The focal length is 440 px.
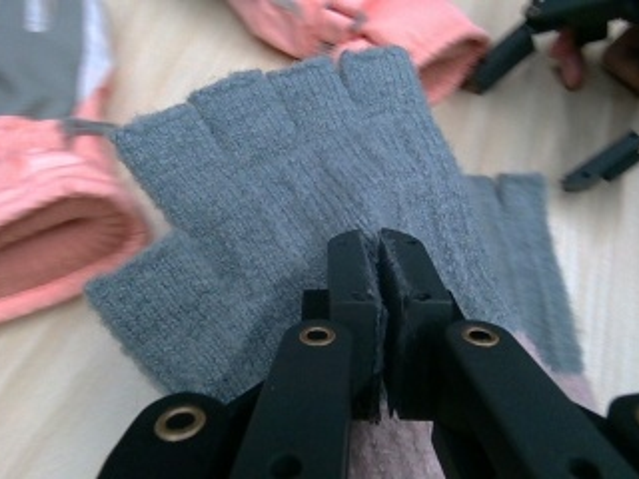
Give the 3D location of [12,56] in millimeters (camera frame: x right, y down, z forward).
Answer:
(-142, -85, 204)

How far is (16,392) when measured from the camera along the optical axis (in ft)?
0.564

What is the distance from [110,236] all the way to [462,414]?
0.522 feet

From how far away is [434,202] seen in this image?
0.479 feet

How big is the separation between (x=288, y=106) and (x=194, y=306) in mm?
72

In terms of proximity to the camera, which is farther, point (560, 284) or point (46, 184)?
point (560, 284)

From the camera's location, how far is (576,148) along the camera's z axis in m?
0.253

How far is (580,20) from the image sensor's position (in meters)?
0.231

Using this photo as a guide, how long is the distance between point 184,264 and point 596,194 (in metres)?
0.228

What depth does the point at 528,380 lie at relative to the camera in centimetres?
6.0

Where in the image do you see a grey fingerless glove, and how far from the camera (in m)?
(310, 180), 0.140 m

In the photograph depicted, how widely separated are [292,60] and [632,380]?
249 millimetres

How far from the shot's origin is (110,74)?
0.252 meters

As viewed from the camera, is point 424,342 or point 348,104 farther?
point 348,104

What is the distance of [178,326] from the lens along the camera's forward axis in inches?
4.80

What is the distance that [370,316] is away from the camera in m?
0.079

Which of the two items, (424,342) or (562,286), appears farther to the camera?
(562,286)

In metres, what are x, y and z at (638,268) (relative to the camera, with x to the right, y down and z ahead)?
(0.166, 0.015, 0.219)
